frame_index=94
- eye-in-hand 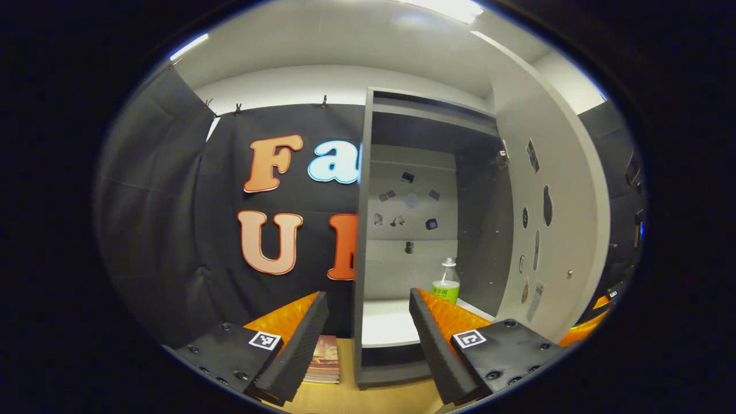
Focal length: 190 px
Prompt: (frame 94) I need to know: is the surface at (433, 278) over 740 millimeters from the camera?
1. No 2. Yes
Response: 1.

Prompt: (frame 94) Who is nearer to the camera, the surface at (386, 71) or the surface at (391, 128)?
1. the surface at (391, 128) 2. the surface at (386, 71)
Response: 1.

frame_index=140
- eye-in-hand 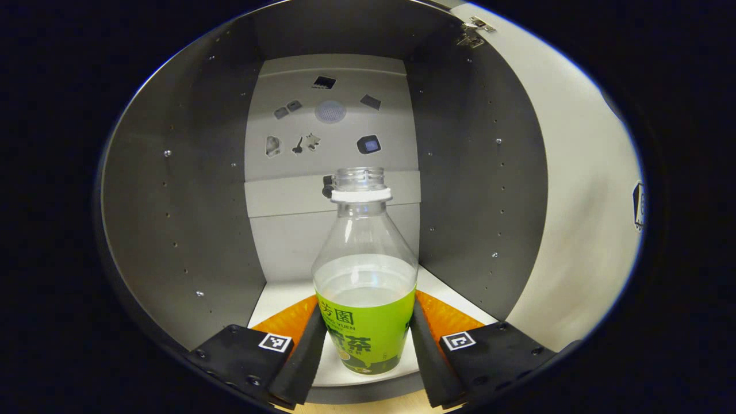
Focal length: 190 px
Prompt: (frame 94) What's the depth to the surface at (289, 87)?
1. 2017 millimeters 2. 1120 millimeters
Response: 2.

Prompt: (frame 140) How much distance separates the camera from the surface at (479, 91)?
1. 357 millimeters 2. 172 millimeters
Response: 2.

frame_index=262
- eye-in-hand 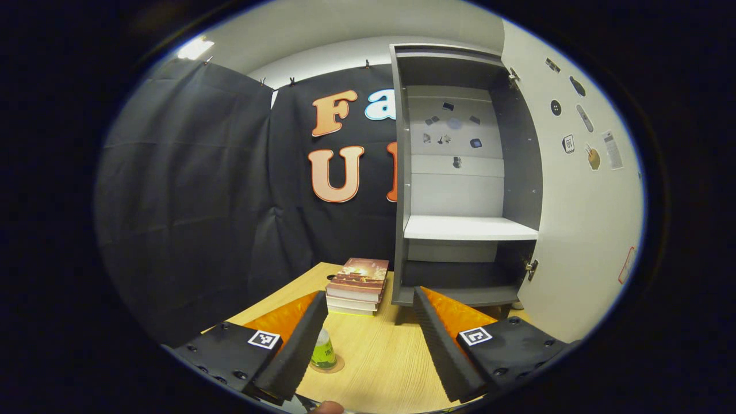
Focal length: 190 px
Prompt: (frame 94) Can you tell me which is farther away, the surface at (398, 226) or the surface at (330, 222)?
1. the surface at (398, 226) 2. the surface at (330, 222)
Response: 2.

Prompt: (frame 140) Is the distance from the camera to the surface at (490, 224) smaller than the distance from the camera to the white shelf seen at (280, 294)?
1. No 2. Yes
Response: 2.

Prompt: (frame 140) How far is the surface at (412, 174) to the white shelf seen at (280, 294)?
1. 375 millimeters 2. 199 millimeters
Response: 1.

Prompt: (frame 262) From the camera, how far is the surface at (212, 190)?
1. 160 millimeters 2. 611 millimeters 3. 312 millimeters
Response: 2.

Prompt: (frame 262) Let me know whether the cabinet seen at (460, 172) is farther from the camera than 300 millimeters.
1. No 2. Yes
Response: 2.

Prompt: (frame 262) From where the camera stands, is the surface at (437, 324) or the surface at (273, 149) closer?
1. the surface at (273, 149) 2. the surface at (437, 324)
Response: 2.

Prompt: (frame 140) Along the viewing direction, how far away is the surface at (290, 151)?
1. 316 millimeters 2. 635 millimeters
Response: 1.

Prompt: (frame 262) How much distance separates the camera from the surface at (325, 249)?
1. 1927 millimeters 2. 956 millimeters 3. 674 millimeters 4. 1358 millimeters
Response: 2.

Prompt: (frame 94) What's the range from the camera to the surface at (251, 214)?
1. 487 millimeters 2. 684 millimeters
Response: 2.

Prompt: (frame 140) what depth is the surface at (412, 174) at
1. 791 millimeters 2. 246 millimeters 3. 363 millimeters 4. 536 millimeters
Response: 3.

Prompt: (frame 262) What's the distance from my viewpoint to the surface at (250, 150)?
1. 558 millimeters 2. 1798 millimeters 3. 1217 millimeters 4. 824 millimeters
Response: 4.

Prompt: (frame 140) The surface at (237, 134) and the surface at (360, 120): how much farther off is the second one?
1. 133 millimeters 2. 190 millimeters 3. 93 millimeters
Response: 3.

